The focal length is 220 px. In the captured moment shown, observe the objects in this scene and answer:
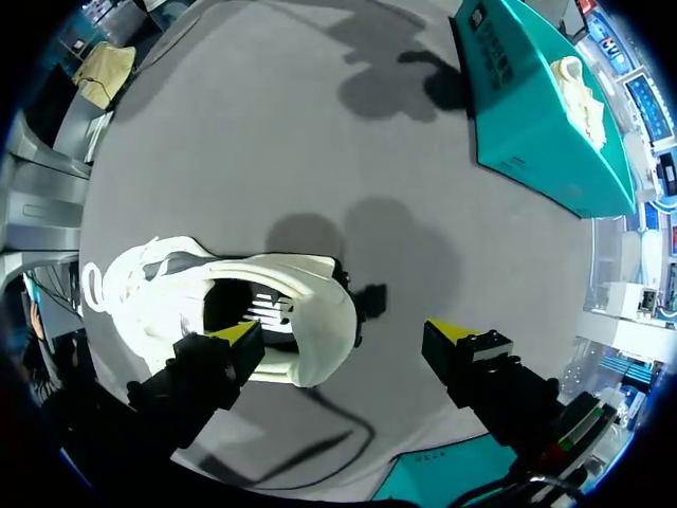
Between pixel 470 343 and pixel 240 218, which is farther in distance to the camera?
pixel 240 218

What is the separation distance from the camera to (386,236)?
0.215 metres

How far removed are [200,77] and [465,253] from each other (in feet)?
1.373

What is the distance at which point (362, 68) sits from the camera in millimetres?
217

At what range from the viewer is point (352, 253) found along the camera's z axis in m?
0.212

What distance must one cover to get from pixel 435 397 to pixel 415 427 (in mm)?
55

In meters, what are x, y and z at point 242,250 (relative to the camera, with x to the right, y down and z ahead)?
(-0.099, 0.006, 0.206)

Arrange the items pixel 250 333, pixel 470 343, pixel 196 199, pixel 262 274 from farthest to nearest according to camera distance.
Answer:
pixel 196 199 > pixel 262 274 > pixel 250 333 > pixel 470 343

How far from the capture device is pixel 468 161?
22.2 centimetres

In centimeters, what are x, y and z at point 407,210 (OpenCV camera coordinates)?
(6.4, -3.4, 21.6)

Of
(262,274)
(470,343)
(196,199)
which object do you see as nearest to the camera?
(470,343)

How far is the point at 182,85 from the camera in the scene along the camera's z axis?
0.660 feet

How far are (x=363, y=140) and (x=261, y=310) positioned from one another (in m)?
0.191

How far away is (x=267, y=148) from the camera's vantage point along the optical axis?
20.9 centimetres

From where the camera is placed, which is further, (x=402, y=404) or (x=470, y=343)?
(x=402, y=404)

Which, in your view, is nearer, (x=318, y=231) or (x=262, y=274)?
(x=262, y=274)

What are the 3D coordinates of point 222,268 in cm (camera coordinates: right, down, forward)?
(-7.3, 1.4, 12.1)

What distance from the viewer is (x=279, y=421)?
203mm

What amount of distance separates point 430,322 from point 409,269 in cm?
11.9

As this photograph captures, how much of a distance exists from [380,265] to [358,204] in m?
0.062

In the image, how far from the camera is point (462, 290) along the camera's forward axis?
21.8 centimetres

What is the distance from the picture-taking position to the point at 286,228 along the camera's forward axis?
8.24 inches

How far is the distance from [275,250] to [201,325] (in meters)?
0.114
